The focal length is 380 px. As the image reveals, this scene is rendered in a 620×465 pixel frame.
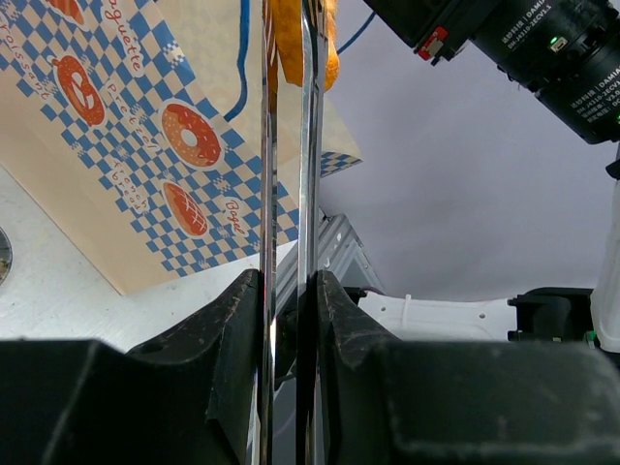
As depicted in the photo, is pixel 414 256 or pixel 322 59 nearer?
pixel 322 59

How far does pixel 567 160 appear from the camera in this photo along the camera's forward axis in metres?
0.563

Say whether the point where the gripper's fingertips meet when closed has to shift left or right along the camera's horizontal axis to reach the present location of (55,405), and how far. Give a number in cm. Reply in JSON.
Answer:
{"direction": "left", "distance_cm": 1.6}

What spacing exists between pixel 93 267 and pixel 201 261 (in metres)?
0.160

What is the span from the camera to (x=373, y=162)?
0.709m

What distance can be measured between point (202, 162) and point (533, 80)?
0.715 feet

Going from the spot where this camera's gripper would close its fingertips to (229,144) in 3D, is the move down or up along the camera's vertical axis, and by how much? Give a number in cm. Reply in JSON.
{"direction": "up", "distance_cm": 7.6}

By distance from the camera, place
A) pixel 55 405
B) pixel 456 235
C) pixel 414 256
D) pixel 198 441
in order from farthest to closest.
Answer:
pixel 414 256 → pixel 456 235 → pixel 198 441 → pixel 55 405

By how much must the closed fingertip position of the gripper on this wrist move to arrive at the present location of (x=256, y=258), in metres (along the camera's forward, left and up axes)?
(0.459, 0.069, -0.018)

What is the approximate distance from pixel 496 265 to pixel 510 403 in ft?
2.544

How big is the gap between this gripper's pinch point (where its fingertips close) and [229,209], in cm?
15.1

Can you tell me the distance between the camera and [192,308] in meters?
0.502

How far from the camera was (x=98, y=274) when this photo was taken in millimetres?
422

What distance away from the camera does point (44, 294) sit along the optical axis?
37.8cm

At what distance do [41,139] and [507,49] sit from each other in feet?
1.221

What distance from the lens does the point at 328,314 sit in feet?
0.319

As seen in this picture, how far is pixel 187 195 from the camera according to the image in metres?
0.298

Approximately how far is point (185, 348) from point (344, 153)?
0.288 meters

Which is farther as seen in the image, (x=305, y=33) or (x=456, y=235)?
(x=456, y=235)

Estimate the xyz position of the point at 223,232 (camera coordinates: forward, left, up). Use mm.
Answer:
(310, 65, 3)

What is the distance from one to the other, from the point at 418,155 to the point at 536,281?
0.325 m

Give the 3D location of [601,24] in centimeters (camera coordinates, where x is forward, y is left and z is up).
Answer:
(20.7, -16.4, 11.6)

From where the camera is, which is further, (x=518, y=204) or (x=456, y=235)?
(x=456, y=235)

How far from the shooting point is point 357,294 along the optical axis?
1.745ft

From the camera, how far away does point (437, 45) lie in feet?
0.754

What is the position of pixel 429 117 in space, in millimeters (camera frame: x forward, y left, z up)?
(620, -208, 194)

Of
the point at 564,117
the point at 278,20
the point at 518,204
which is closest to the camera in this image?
the point at 278,20
